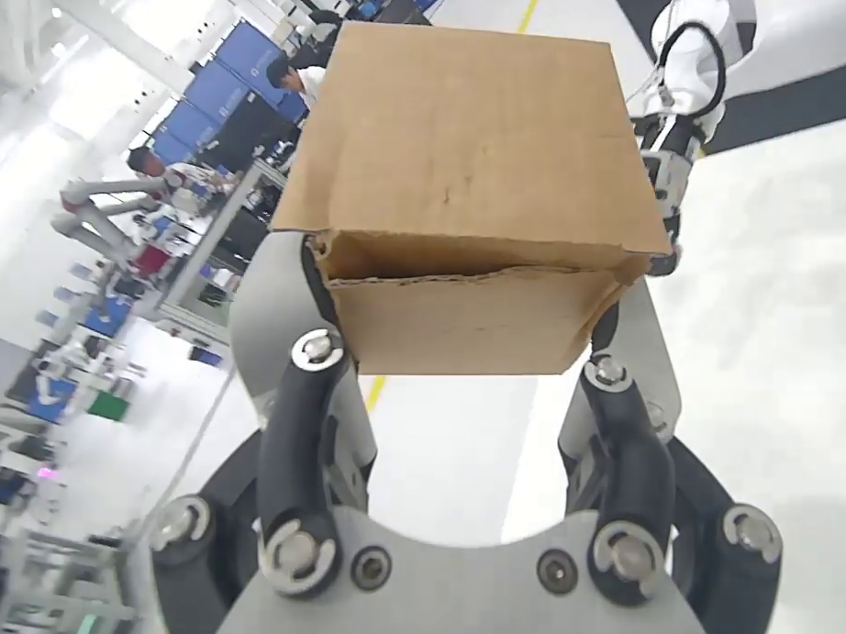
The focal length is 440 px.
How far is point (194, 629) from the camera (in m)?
0.061
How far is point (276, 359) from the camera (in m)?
0.091
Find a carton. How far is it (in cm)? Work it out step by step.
Location: (468, 185)
Opposite edges: (283, 193), (659, 215)
Size in pixels = sqrt((659 - 283)^2 + (215 - 193)^2) = 377 px
True size ≈ 8.4 cm
Depth = focal length * true size / size in pixels = 440 * 8.4 / 377 = 9.8 cm
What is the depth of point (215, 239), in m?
2.833
